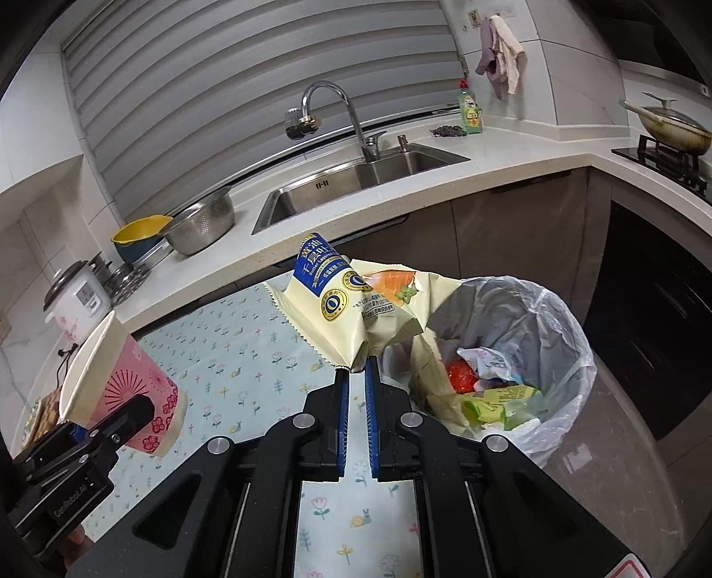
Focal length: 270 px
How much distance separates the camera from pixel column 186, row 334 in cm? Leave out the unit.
51.2

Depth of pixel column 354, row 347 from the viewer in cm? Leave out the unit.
10.6

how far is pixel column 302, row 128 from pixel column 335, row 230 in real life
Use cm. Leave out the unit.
35.7

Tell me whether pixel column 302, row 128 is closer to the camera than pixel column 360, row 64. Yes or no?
Yes

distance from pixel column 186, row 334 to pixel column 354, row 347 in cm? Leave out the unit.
55.1

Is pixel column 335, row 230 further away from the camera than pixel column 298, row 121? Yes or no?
No

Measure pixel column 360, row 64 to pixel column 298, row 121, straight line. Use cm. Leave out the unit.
46.4

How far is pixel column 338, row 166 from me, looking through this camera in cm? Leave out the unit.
92.4

